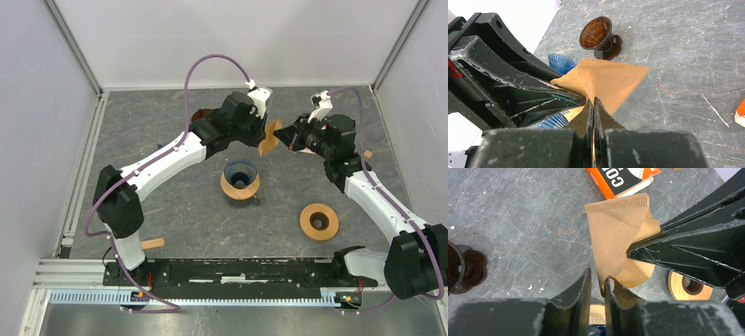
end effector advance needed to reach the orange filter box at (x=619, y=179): 25.0 cm
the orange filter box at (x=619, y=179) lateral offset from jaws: 4.9 cm to the right
